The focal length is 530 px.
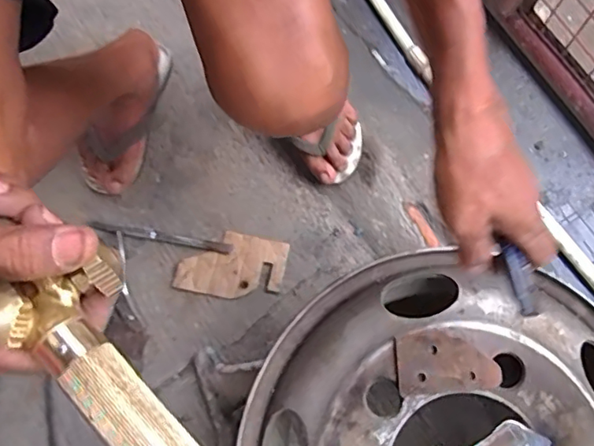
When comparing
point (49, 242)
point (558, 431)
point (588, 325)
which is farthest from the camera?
point (588, 325)

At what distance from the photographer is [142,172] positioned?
2.681 ft

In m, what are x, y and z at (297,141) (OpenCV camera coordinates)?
(0.002, -0.118, 0.763)

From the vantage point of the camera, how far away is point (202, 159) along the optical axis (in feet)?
2.72

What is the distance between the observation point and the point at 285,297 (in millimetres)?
766

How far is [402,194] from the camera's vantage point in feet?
2.52

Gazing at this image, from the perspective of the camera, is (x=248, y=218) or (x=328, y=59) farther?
(x=248, y=218)

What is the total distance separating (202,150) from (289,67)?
51.2 centimetres

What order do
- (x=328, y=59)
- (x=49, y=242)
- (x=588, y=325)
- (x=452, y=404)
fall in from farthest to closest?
(x=452, y=404), (x=588, y=325), (x=328, y=59), (x=49, y=242)

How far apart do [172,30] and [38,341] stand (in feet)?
2.46

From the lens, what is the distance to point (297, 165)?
81.7 cm

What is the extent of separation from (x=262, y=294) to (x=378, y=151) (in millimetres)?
267

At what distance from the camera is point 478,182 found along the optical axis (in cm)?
32.3

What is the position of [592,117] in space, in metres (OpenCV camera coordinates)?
(0.448, -0.159, 0.754)

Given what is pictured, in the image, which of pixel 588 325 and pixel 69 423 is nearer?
pixel 588 325

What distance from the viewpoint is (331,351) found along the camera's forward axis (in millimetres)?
540

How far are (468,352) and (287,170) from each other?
0.41 m

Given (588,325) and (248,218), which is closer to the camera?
(588,325)

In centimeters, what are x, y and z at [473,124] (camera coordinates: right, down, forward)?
(11.1, -6.2, 31.9)

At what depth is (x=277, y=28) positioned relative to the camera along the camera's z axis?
0.33 m

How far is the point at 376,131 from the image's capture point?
792 mm

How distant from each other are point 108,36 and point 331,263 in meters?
0.54

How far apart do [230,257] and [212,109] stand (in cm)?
24.5
